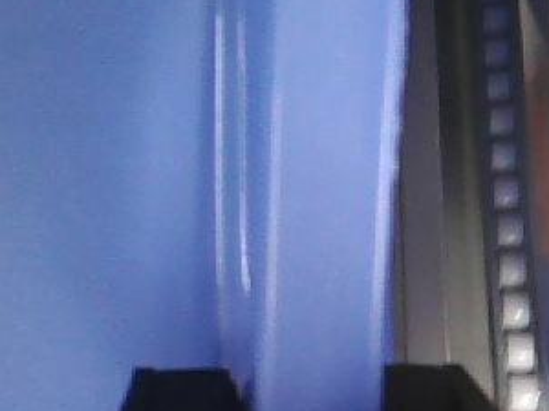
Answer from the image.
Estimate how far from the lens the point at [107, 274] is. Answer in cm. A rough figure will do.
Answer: 21 centimetres
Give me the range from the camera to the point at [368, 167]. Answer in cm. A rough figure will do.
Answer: 9 centimetres
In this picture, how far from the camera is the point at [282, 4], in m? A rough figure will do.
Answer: 0.09 metres
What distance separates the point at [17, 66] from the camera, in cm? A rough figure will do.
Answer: 21 centimetres
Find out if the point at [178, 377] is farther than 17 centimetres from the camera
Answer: no
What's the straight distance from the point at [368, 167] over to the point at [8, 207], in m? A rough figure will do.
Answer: 0.13 metres
